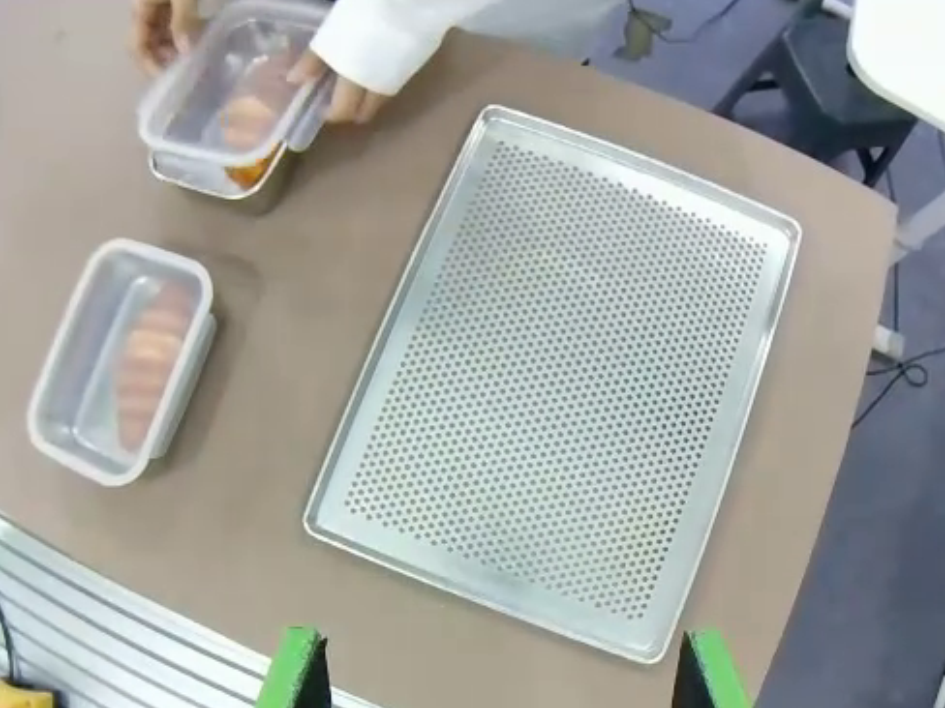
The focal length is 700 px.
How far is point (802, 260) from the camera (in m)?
0.579
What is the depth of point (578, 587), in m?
0.547
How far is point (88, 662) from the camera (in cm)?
67.0
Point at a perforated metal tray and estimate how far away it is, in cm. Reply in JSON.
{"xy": [535, 445], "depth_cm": 55.9}
